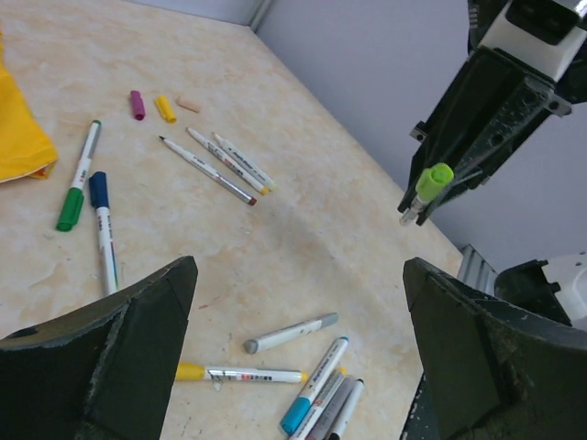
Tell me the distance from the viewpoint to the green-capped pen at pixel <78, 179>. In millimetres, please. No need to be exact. 312
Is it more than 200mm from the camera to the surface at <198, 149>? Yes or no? yes
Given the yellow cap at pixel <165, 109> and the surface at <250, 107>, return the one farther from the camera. surface at <250, 107>
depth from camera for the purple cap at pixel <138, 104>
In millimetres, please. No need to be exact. 420
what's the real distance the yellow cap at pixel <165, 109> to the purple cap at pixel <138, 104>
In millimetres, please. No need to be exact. 35
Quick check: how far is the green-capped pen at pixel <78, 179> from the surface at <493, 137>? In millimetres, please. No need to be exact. 341
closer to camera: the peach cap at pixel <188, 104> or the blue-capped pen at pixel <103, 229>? blue-capped pen
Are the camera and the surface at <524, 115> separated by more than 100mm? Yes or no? yes
